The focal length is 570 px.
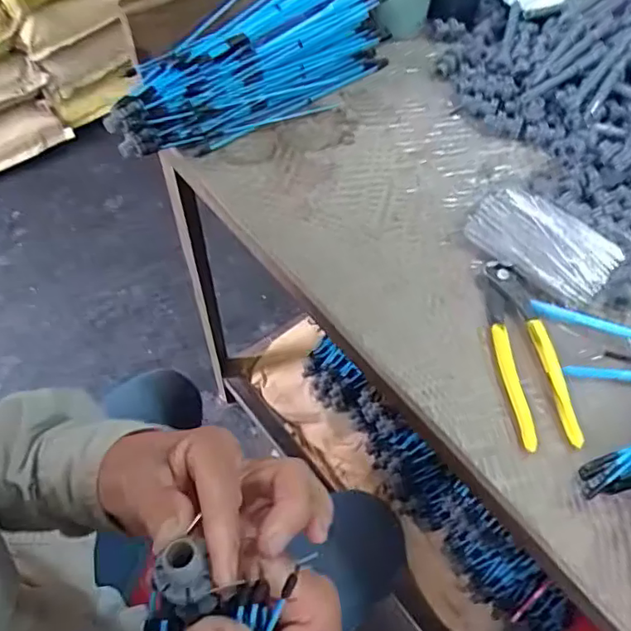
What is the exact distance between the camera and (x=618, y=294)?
0.486 metres

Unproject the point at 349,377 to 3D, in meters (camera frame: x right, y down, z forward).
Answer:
(0.053, 0.095, 0.879)

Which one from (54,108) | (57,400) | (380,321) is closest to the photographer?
(57,400)

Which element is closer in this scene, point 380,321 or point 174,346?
point 380,321

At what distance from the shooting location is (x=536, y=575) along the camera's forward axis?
83.5 cm

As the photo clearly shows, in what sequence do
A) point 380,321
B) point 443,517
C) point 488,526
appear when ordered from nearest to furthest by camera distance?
point 380,321 → point 488,526 → point 443,517

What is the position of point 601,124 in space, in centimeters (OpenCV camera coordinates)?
(28.8, -19.2, 57.2)

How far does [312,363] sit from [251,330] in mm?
338

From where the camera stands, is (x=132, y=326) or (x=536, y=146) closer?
(x=536, y=146)

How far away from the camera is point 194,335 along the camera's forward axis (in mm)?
1299

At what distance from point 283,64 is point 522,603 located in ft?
2.584

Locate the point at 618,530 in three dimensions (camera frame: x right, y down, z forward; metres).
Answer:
(0.214, 0.152, 0.401)

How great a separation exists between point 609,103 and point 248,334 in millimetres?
897

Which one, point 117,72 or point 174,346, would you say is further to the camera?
point 117,72

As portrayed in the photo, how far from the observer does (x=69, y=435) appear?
34.3cm

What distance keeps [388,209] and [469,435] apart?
22.8cm

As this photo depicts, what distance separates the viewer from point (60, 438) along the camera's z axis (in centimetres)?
34.0

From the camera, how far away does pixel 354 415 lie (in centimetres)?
92.5

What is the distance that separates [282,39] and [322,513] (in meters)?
0.461

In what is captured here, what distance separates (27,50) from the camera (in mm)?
1308

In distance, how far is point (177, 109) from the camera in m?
0.530

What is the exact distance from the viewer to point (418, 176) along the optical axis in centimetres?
57.1

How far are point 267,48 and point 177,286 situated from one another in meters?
0.853
